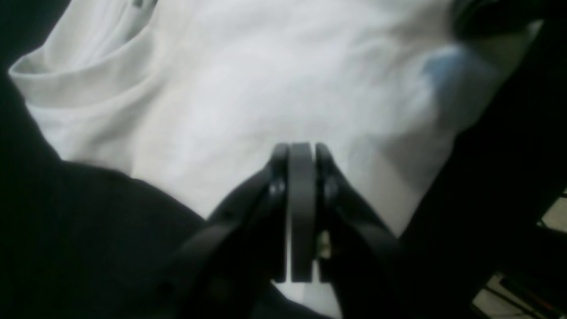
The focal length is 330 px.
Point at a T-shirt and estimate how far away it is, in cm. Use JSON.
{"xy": [280, 69], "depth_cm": 20.1}
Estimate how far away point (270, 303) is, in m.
0.208
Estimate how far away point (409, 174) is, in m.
0.188
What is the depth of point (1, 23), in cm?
24.9
